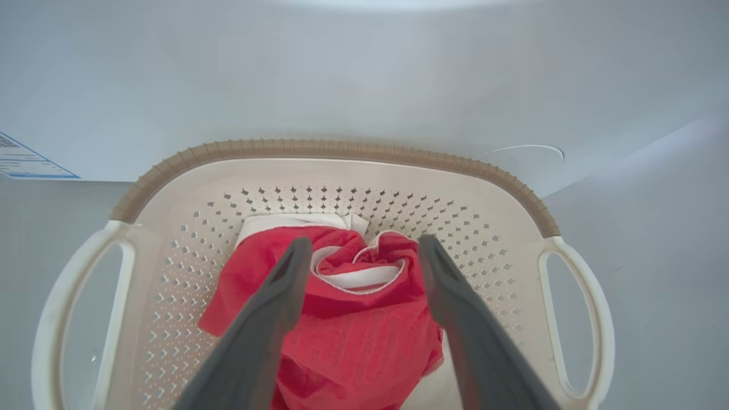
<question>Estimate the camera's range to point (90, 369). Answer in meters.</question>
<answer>Approx. 0.206 m</answer>
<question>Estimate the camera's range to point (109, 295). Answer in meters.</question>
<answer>Approx. 0.229 m</answer>
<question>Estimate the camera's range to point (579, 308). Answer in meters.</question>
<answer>Approx. 0.396 m</answer>
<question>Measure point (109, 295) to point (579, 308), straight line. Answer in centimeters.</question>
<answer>Approx. 55.8 cm</answer>
